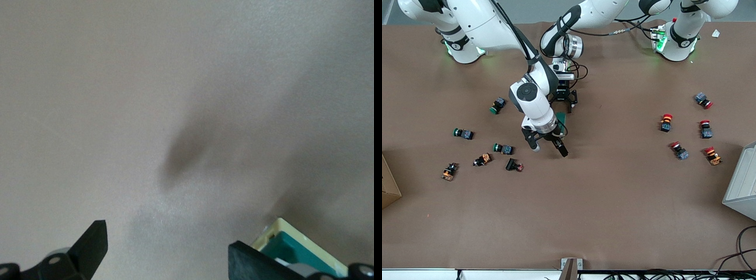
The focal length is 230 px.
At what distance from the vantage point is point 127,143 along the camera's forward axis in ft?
0.605

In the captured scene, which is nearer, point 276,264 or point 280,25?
point 276,264

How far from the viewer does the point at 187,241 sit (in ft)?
0.609

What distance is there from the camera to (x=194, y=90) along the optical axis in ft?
0.518

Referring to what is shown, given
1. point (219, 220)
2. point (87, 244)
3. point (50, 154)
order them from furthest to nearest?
point (50, 154) → point (219, 220) → point (87, 244)

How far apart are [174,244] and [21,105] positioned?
192 mm

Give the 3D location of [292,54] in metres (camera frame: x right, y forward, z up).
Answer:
(0.062, 0.135, 0.052)

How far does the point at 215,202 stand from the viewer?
171 millimetres

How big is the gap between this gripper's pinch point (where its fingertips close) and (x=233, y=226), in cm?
4.6

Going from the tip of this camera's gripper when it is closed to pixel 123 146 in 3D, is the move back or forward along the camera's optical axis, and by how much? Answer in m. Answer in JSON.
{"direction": "forward", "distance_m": 0.023}

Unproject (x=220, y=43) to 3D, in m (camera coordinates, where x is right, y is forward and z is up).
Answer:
(0.021, 0.146, 0.063)

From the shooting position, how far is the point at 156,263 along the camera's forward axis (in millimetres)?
201

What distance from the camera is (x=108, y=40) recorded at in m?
0.171

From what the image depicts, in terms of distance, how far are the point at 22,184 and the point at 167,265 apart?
0.172 metres

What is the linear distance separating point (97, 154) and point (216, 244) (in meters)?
0.124

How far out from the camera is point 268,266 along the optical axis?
0.318 ft

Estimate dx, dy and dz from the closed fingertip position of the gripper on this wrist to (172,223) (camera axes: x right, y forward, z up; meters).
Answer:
(-0.003, 0.023, -0.009)

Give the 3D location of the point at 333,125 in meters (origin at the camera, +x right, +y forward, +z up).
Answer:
(0.088, 0.136, 0.009)

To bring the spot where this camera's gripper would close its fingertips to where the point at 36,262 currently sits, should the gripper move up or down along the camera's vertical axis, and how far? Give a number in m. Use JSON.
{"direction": "down", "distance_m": 0.079}

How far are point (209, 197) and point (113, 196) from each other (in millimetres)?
88

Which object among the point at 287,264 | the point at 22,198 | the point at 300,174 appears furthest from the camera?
the point at 22,198

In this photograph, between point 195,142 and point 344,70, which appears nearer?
point 344,70

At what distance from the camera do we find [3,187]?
247mm

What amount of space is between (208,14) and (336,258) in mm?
183

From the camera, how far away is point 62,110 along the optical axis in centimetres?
19.9

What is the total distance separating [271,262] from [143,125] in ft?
0.408
